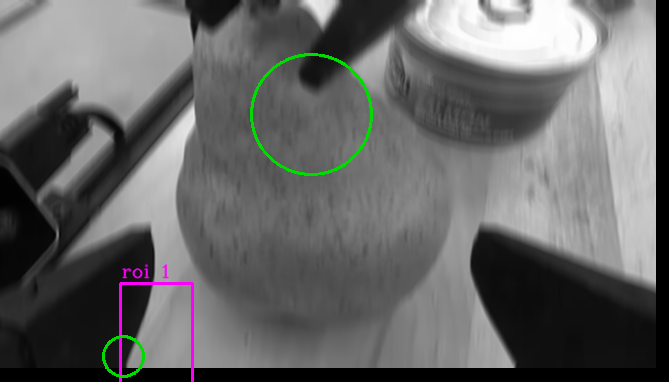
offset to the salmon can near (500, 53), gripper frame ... 79 mm right, 40 mm up and 73 mm forward.
